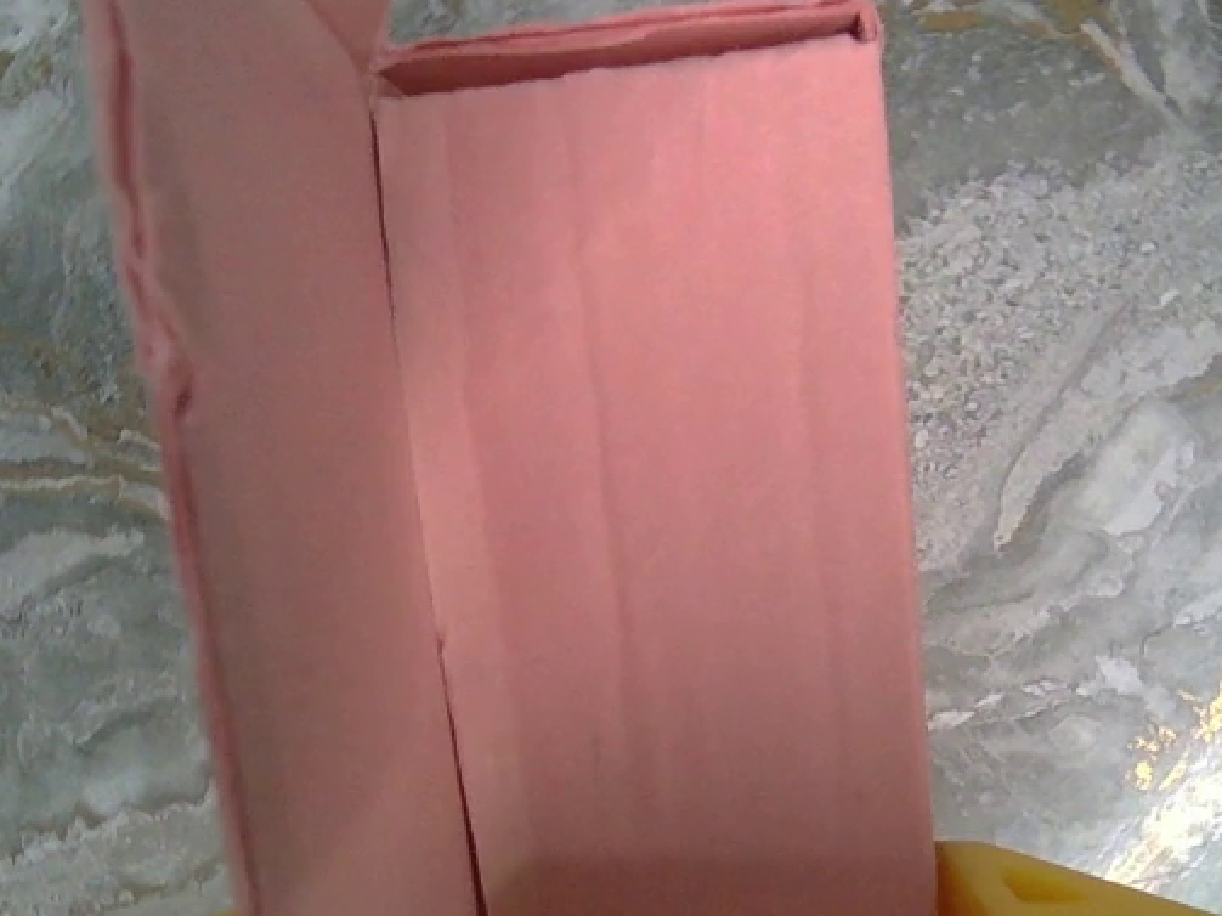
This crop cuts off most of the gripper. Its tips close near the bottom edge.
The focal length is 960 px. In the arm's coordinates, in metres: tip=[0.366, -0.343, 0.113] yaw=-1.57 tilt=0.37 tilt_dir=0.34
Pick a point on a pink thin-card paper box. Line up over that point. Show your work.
Pink thin-card paper box: at (654, 562)
Spot straight below the gripper: (705, 899)
Error right in the image ≈ -0.002 m
Error up in the image ≈ 0.035 m
Image right, in the arm's axes = (cos(yaw), sin(yaw)) = (cos(-1.57), sin(-1.57)) = (0.001, -1.000)
Image up, in the arm's axes = (-sin(yaw), cos(yaw)) = (1.000, 0.001)
Move = error right × image right + error up × image up = -0.002 × (0.001, -1.000) + 0.035 × (1.000, 0.001) = (0.035, 0.002) m
New position = tip + move = (0.366, -0.343) + (0.035, 0.002) = (0.401, -0.341) m
Length of the move = √(0.035² + 0.002²) = 0.035 m
Lined up already (within 0.02 m)? 0.035 ≥ 0.02, so no
